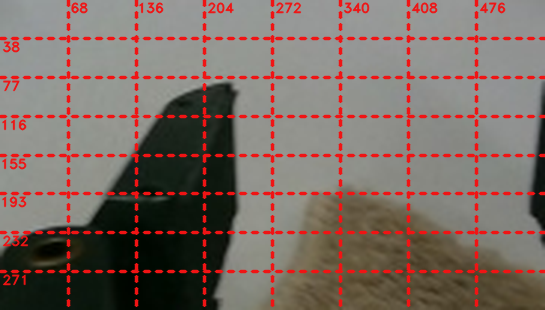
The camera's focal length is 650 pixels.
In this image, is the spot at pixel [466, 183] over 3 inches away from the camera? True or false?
True
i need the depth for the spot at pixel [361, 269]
Roughly 6.6 inches
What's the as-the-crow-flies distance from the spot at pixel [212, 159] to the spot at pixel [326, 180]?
Roughly 4.0 inches
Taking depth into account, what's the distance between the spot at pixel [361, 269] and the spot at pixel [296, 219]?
Roughly 1.0 inches
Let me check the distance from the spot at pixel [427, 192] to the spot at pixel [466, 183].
Roughly 0.4 inches
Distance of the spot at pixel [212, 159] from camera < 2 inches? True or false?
False
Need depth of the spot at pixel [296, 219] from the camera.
Roughly 7.2 inches
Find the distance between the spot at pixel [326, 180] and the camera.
Roughly 7.3 inches
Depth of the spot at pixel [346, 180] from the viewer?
Roughly 7.3 inches
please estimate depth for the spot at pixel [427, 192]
Roughly 6.9 inches
